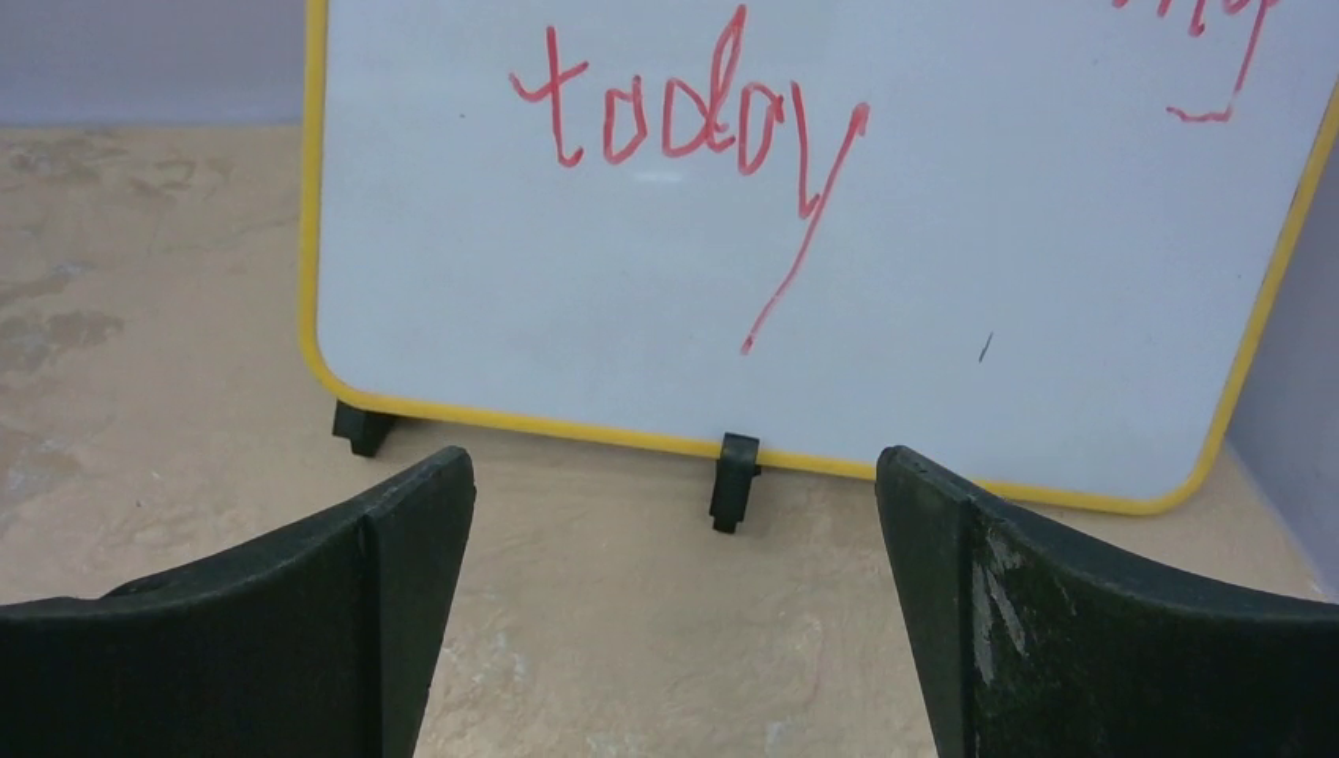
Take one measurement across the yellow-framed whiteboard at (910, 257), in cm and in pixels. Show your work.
Actual size ≈ 34.9 cm
Endpoints: (302, 257), (1289, 257)
Apparent size = 1289 - 302 = 987 px
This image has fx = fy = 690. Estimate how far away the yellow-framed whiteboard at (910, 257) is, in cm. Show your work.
Depth = focal length * actual size / apparent size = 690 * 34.9 / 987 = 24.4 cm
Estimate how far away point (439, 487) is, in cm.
12.8
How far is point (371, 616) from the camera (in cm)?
10.0
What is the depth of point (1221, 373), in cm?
25.6
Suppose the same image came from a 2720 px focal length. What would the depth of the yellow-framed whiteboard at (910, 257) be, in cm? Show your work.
Depth = focal length * actual size / apparent size = 2720 * 34.9 / 987 = 96.2 cm
